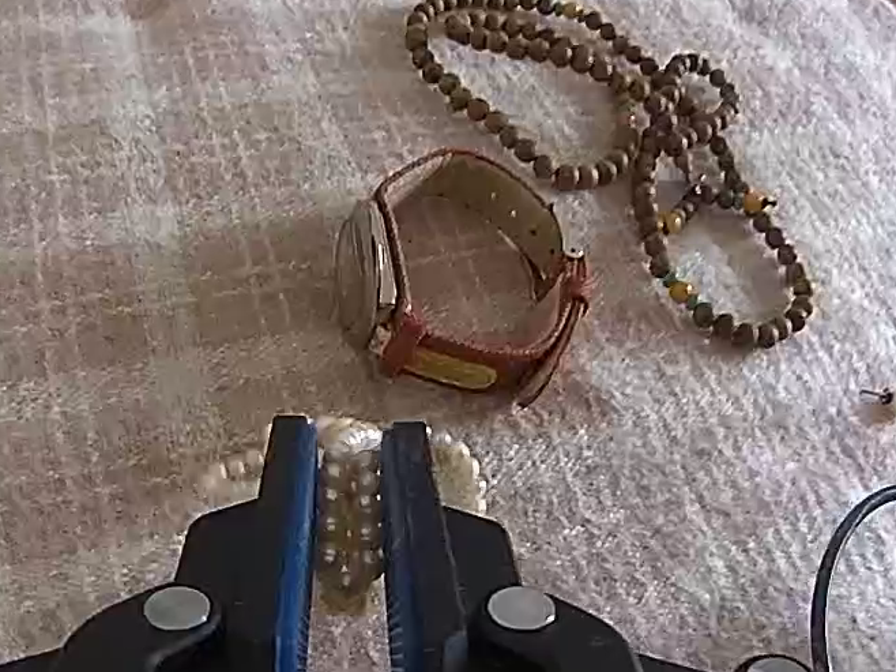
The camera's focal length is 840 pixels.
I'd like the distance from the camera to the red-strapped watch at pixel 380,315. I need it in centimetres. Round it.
Around 17 cm.
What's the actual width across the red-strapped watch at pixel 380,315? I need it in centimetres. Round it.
About 6 cm, judging by the image.
